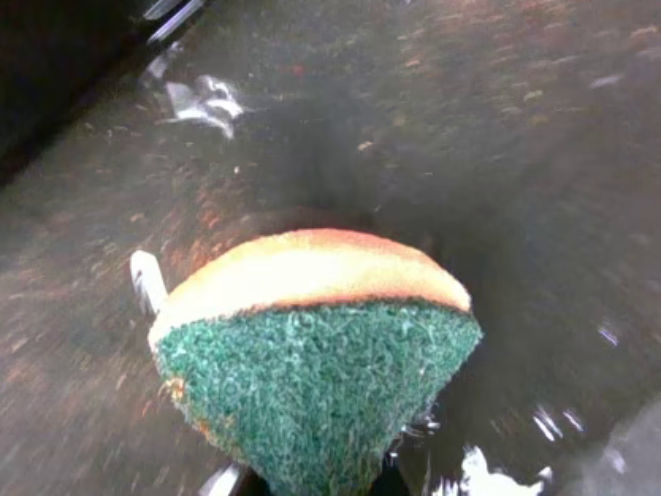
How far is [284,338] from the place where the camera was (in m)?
0.071

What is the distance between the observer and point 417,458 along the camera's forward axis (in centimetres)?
12.4

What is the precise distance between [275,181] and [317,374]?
4.9 cm

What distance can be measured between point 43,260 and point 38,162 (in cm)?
2.0

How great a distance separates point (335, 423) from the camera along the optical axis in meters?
0.073

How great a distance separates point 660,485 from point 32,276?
163mm

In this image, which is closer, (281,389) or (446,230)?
(281,389)

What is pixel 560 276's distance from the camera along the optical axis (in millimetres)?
122

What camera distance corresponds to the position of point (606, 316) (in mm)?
125

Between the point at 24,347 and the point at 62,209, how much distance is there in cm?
3.1

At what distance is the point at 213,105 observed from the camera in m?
0.104

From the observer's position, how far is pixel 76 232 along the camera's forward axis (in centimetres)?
10.4

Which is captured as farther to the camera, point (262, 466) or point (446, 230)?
point (446, 230)

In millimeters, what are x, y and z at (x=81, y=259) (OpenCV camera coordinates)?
(-51, 2, 105)

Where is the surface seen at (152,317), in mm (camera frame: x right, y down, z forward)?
(-38, 15, 109)

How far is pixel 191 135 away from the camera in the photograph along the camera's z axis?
0.104 m

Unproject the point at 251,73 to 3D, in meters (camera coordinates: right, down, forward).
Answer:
(-0.016, -0.035, 0.104)

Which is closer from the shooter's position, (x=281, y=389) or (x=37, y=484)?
(x=281, y=389)

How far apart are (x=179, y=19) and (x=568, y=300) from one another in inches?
4.16

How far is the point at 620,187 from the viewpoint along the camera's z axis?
0.394 feet
